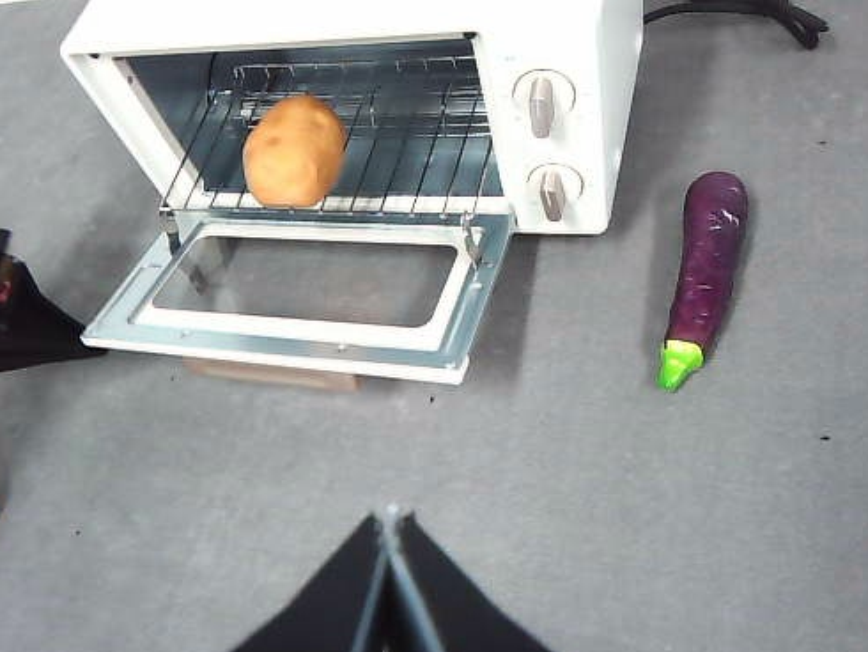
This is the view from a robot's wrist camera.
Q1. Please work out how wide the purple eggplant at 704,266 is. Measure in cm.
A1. About 3.8 cm across.

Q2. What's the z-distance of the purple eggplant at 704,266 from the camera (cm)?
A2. Close to 52.9 cm.

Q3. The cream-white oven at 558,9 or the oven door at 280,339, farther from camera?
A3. The oven door sits farther back.

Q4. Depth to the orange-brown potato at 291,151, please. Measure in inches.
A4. Close to 20.8 in.

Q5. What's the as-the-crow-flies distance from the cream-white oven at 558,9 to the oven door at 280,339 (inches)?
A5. Around 10.8 in, point to point.

